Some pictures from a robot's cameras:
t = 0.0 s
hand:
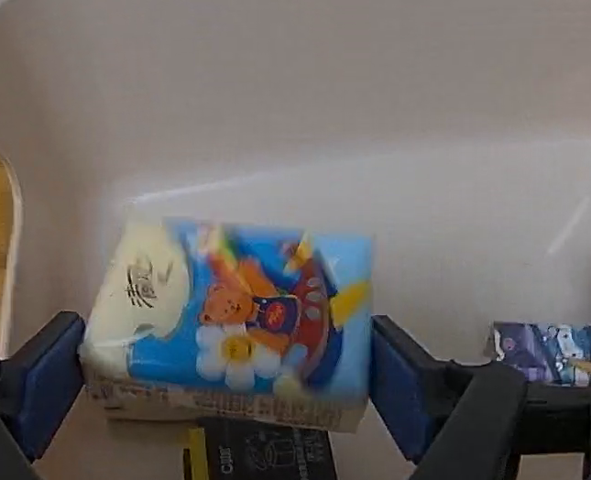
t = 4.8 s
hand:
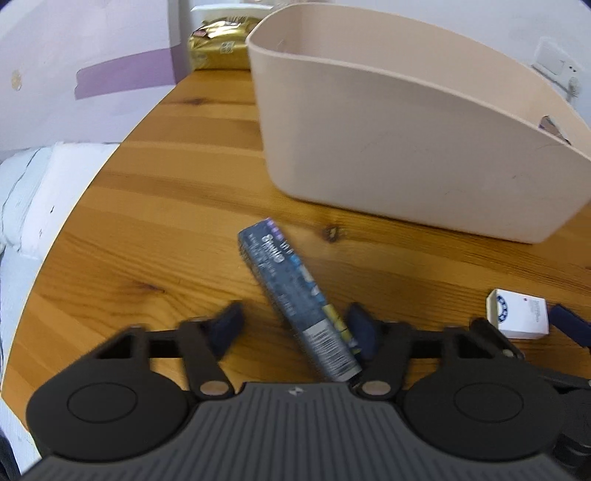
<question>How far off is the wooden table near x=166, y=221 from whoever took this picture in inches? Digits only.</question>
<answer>7.9</answer>
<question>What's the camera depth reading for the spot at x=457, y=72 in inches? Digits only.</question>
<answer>9.1</answer>
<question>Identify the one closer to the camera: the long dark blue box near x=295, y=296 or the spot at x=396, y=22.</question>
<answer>long dark blue box near x=295, y=296</answer>
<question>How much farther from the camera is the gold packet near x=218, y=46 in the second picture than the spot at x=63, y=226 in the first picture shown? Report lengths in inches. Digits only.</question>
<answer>2.2</answer>
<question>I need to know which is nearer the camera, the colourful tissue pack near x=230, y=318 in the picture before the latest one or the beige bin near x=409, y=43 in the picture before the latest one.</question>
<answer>colourful tissue pack</answer>
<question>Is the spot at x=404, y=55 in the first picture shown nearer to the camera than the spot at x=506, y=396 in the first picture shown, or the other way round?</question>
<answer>spot at x=506, y=396 in the first picture shown</answer>
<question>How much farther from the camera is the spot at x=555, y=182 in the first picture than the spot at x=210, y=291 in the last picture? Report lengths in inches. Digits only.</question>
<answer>5.3</answer>
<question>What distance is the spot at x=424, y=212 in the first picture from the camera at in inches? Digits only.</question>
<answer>11.7</answer>
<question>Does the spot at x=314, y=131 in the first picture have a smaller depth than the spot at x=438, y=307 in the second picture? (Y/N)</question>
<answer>N</answer>
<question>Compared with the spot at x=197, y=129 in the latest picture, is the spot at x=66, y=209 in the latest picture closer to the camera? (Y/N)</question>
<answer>N</answer>
